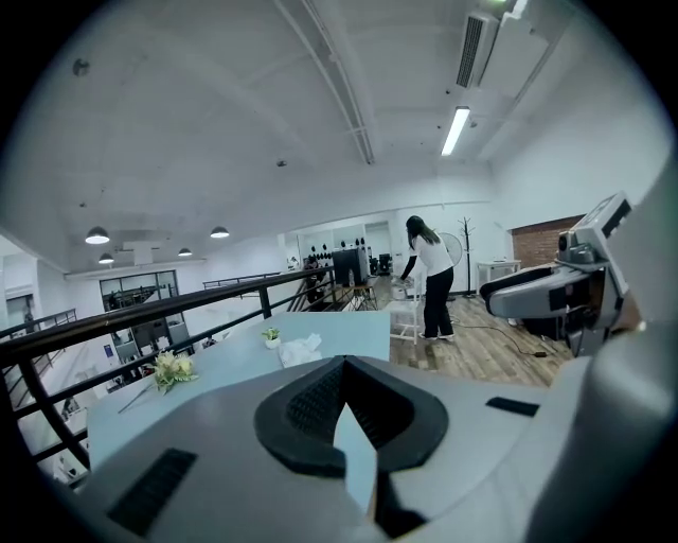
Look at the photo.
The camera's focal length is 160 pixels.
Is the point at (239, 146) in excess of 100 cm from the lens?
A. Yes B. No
A
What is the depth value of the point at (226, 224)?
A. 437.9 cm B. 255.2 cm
A
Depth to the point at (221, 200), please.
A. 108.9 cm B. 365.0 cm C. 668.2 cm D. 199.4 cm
B
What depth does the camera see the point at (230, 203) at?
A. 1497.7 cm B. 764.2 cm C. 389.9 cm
C
